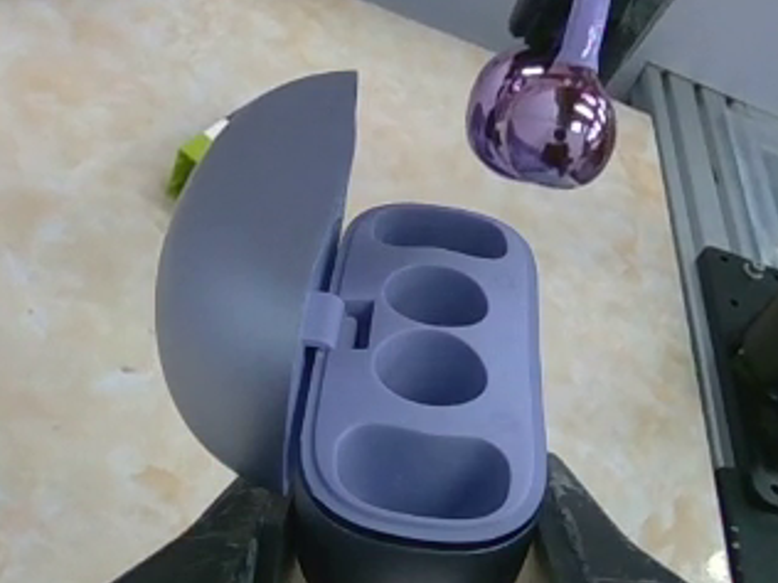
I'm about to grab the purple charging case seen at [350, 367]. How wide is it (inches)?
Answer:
Roughly 2.4 in
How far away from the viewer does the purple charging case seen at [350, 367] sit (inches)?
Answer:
Roughly 4.7 in
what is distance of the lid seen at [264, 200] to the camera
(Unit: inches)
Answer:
Roughly 4.8 in
